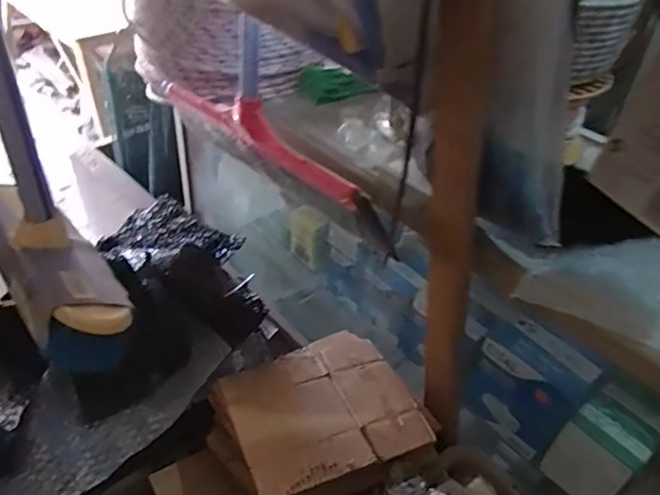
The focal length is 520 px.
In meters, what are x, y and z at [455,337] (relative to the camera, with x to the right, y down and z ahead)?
(0.136, 0.098, 0.570)

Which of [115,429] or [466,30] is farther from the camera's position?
[115,429]

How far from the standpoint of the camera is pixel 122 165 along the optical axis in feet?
4.228

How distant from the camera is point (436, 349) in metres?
0.587

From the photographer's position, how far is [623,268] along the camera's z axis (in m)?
0.495

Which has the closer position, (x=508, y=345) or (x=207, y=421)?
(x=508, y=345)

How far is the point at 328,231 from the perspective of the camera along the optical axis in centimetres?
73.8

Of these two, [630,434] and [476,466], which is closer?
[630,434]

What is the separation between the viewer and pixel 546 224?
1.540 ft

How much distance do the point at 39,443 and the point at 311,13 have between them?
1.637ft

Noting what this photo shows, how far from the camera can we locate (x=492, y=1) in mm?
396

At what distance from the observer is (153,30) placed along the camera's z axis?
701 millimetres

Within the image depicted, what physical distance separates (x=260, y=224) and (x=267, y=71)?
307 millimetres

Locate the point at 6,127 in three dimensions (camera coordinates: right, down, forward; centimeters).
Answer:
(-22.0, -8.1, 34.4)

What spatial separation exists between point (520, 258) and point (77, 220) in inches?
88.98

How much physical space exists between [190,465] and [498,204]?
0.447m

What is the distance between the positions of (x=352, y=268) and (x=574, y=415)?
0.313m

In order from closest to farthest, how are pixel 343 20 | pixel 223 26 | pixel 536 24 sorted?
pixel 536 24 < pixel 343 20 < pixel 223 26

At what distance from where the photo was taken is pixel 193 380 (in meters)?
0.590

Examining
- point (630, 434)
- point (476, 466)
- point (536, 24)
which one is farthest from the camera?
point (476, 466)

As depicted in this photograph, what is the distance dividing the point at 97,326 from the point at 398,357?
22.20 inches

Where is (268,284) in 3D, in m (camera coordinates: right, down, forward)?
(-0.111, 0.066, 0.921)

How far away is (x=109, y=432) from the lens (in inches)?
22.33
